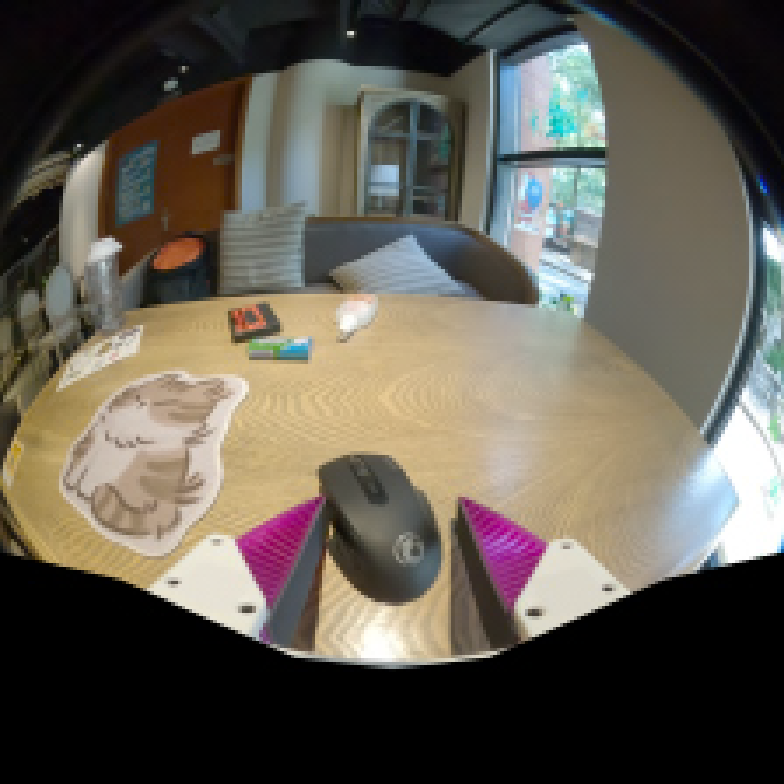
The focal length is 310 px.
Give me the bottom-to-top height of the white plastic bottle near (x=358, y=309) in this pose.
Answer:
2.5 cm
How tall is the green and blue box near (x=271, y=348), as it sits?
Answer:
2.1 cm
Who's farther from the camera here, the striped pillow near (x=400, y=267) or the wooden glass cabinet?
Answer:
the wooden glass cabinet
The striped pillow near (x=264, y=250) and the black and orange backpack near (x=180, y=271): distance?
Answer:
40.7 cm
